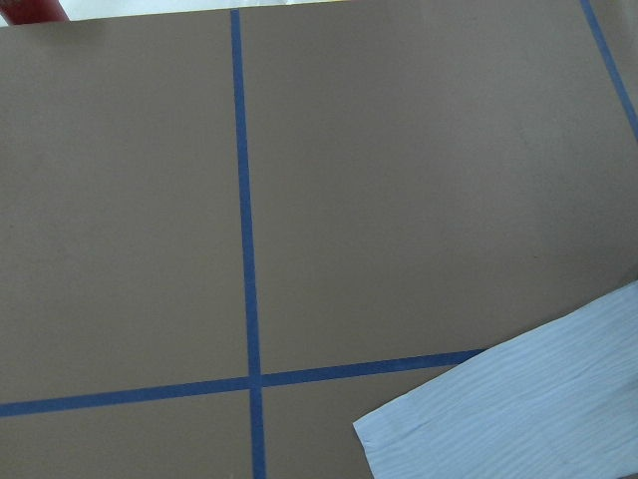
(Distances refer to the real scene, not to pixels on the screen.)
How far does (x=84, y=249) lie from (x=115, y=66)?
0.199 m

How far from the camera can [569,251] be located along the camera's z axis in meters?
0.419

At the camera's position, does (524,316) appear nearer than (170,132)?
Yes

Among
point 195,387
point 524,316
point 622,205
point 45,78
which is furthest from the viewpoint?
point 45,78

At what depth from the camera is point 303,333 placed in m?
0.388

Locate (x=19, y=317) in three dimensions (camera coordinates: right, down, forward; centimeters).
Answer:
(-25.0, 6.3, 38.5)

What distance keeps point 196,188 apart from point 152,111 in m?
0.098

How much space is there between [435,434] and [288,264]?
0.181 metres

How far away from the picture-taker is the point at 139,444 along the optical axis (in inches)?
13.97

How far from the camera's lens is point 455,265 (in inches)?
16.19

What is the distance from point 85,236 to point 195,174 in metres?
0.111

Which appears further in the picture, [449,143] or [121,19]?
[121,19]

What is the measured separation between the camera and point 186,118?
45.6 cm

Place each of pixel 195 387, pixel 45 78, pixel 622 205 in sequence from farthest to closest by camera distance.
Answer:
pixel 45 78 → pixel 622 205 → pixel 195 387

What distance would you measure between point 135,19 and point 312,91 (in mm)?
211

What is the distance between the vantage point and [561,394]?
0.374 meters

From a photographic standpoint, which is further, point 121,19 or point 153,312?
point 121,19

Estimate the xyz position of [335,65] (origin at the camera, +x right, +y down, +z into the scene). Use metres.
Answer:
(0.017, -0.184, 0.483)

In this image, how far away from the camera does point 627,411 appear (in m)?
0.371

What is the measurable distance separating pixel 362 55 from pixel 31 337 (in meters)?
0.409

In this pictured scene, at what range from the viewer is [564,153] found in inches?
17.89

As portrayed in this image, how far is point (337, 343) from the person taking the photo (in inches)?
15.17

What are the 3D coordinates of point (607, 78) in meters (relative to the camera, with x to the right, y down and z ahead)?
(0.305, -0.174, 0.489)
